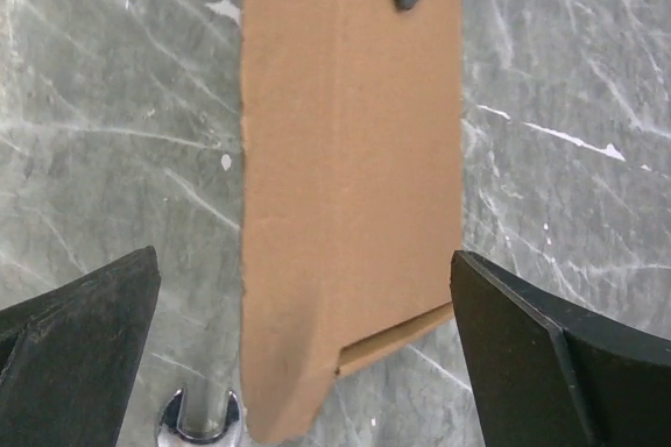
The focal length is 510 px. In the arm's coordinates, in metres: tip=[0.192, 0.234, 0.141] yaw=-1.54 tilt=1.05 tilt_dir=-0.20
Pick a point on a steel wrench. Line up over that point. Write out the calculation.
Steel wrench: pixel (196, 442)
Going straight down, the gripper lands at: (224, 266)
Error right in the picture ≈ -0.014 m
Error up in the picture ≈ -0.089 m
Picture right, in the arm's axes = (cos(yaw), sin(yaw)) = (cos(-1.54), sin(-1.54)) = (0.031, -1.000)
Picture up, in the arm's axes = (-sin(yaw), cos(yaw)) = (1.000, 0.031)
Move = error right × picture right + error up × picture up = -0.014 × (0.031, -1.000) + (-0.089) × (1.000, 0.031) = (-0.089, 0.011) m
New position = tip + move = (0.192, 0.234) + (-0.089, 0.011) = (0.103, 0.245) m
Length of the move = √((-0.089)² + 0.011²) = 0.090 m
Lined up before moving (within 0.02 m)? 0.090 ≥ 0.02, so no
